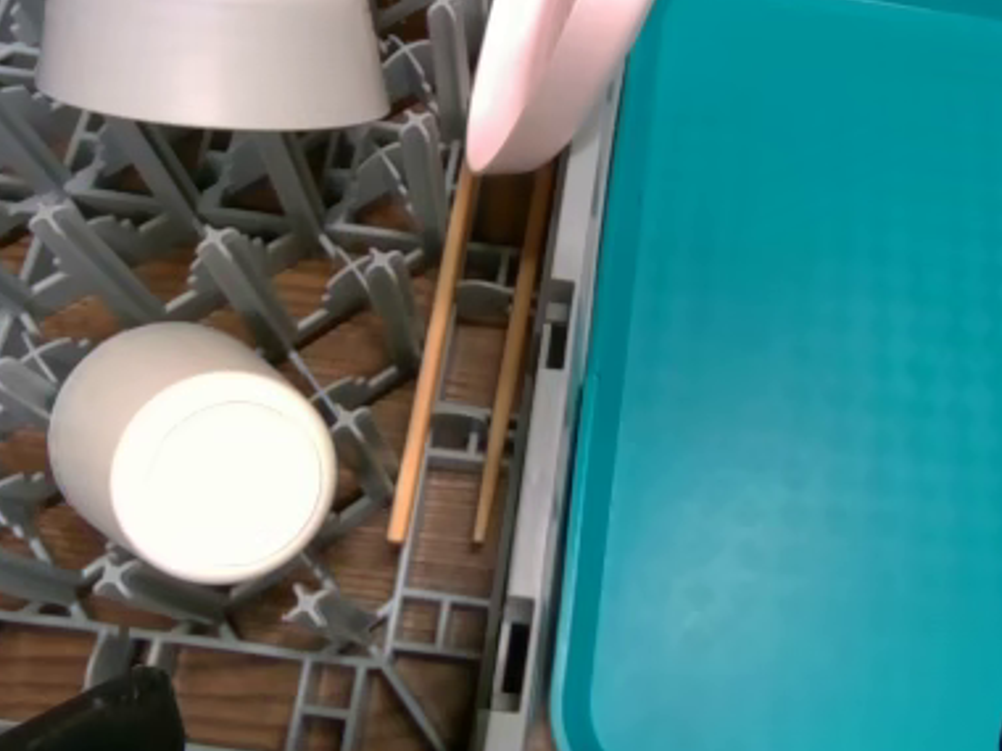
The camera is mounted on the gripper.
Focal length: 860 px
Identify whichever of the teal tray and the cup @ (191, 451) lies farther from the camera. The farther one is the teal tray.
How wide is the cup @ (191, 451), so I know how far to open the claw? I'd put it at 5.7 cm.
